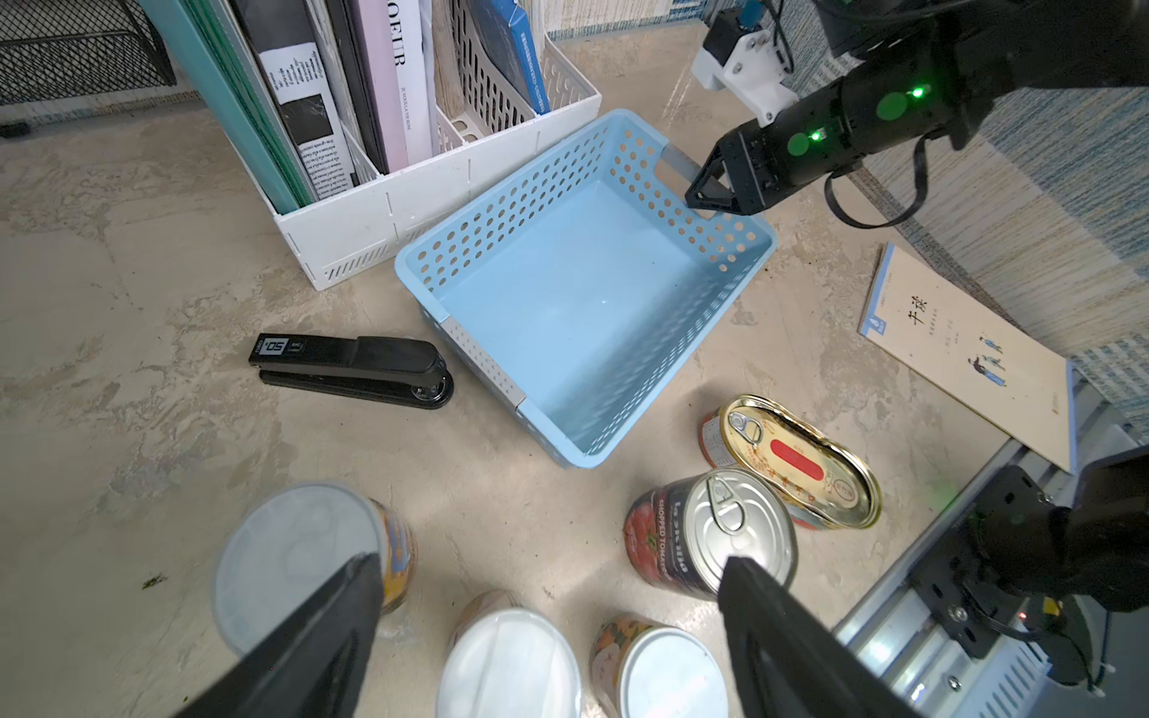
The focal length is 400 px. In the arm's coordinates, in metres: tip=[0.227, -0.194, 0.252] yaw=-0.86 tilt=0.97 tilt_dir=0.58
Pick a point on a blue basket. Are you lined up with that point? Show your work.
Blue basket: pixel (576, 282)
Spot straight below the gripper: (498, 576)
Error right in the image ≈ 0.064 m
Error up in the image ≈ 0.254 m
Image right, in the arm's axes = (cos(yaw), sin(yaw)) = (cos(-0.86), sin(-0.86)) = (0.652, -0.758)
Image up, in the arm's axes = (-sin(yaw), cos(yaw)) = (0.758, 0.652)
Move = error right · image right + error up · image up = 0.064 · (0.652, -0.758) + 0.254 · (0.758, 0.652) = (0.234, 0.117) m
Target = tip + move = (0.227, -0.194) + (0.234, 0.117) = (0.461, -0.077) m
Distance to move = √(0.234² + 0.117²) = 0.262 m
Lined up (within 0.02 m)? 0.262 ≥ 0.02, so no
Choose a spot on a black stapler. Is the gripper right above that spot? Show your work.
Black stapler: pixel (392, 370)
Spot straight below the gripper: (498, 576)
Error right in the image ≈ -0.088 m
Error up in the image ≈ 0.126 m
Image right, in the arm's axes = (cos(yaw), sin(yaw)) = (cos(-0.86), sin(-0.86)) = (0.652, -0.758)
Image up, in the arm's axes = (-sin(yaw), cos(yaw)) = (0.758, 0.652)
Move = error right · image right + error up · image up = -0.088 · (0.652, -0.758) + 0.126 · (0.758, 0.652) = (0.038, 0.149) m
Target = tip + move = (0.227, -0.194) + (0.038, 0.149) = (0.265, -0.045) m
Distance to move = √(0.038² + 0.149²) = 0.154 m
Lined up (within 0.02 m)? 0.154 ≥ 0.02, so no
